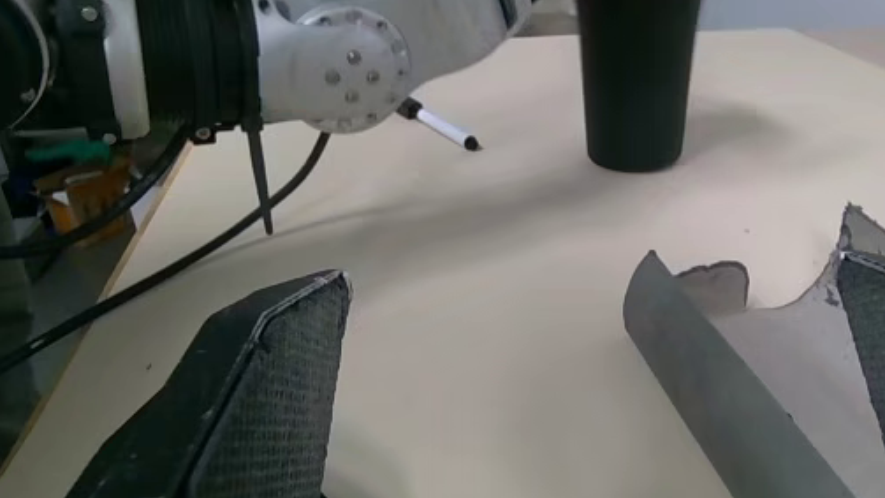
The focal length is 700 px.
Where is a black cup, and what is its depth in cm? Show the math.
Position in the image: (639, 99)
Edge pixels: (581, 53), (691, 70)
Size in the image = sqrt((691 - 581)^2 + (70 - 53)^2) = 111 px
Actual size ≈ 6.6 cm
Depth = focal length * actual size / size in the image = 700 * 6.6 / 111 = 41.6 cm
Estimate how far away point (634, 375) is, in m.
0.257
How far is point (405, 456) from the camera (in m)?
0.223
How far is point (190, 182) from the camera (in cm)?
40.9
